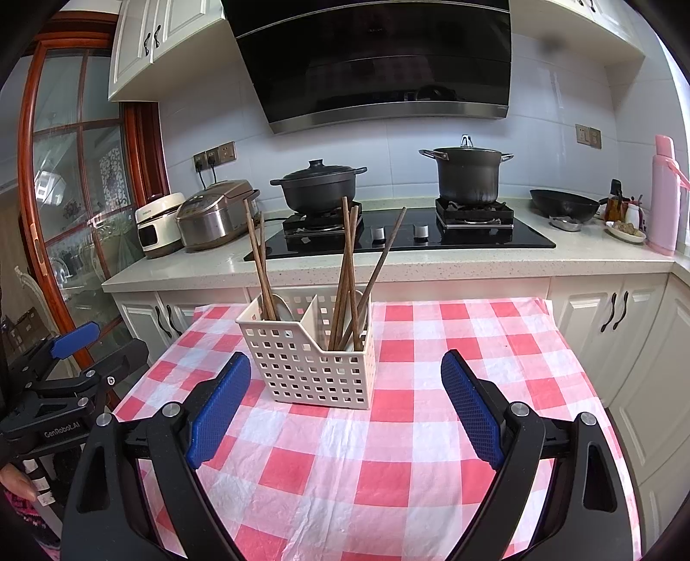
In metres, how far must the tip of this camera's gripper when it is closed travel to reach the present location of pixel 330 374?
0.18

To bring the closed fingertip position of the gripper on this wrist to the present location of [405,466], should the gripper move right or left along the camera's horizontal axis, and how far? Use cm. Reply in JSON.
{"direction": "right", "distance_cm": 6.4}

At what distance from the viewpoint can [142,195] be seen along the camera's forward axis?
105.5cm

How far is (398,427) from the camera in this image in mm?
292

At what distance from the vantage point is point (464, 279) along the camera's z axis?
19.90 inches

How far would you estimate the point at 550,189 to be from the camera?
0.85 meters

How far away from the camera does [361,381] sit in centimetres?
29.6

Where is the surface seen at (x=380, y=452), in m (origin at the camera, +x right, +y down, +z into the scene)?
(0.039, 0.193, 0.264)

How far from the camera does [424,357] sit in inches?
15.71

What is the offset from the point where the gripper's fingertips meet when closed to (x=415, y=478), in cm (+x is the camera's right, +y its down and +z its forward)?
(7.3, 17.0, 9.4)

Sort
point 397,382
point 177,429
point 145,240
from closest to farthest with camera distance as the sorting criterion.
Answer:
point 177,429, point 397,382, point 145,240

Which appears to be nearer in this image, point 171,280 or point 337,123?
point 171,280

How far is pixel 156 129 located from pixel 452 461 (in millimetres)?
1718

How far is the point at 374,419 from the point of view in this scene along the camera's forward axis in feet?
1.01

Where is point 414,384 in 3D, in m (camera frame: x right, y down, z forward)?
(0.096, 0.141, 0.352)

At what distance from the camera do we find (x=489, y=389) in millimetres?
85

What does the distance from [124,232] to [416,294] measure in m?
1.59

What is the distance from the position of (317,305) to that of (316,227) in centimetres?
46.0

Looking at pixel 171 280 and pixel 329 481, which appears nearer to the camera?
pixel 329 481

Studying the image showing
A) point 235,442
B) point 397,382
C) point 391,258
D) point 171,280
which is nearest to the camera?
point 235,442

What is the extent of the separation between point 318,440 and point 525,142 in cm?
120.8

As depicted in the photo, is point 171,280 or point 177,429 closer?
point 177,429

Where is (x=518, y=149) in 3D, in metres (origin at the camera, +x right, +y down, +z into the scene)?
(0.701, -0.555, 0.818)

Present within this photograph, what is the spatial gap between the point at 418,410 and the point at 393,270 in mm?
282

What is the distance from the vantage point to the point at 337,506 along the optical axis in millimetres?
204

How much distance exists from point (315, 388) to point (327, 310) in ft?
0.34

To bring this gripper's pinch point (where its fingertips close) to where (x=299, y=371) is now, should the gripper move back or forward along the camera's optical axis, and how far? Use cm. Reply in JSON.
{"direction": "forward", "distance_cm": 17.8}
